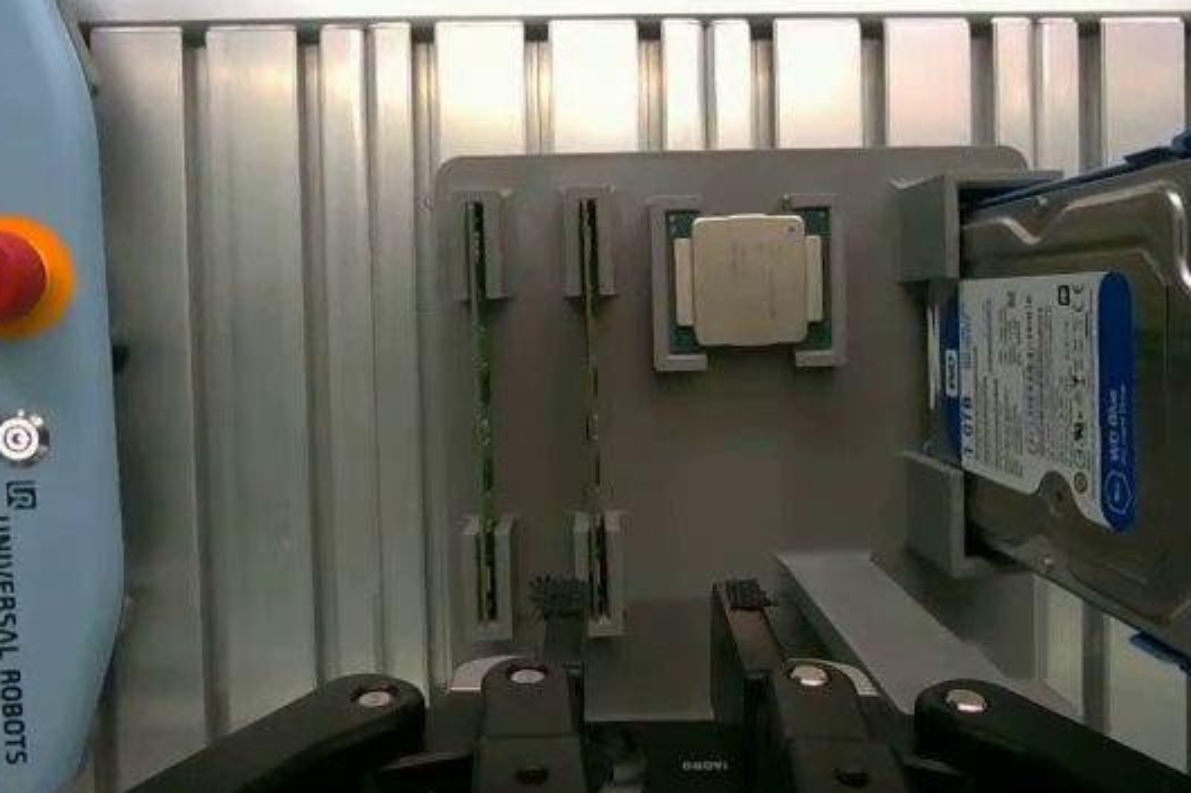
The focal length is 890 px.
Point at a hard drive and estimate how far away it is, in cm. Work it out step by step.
Location: (1133, 425)
Edge pixels: (1128, 167), (1136, 627)
Apparent size = √((1136 - 1128)² + (627 - 167)²) = 460 px
True size ≈ 10.2 cm
Depth = focal length × true size / apparent size = 890 × 10.2 / 460 = 19.7 cm
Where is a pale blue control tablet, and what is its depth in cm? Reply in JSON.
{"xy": [10, 520], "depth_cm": 27.1}
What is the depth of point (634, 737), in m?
0.28
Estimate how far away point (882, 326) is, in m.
0.31
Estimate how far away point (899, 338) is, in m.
0.31
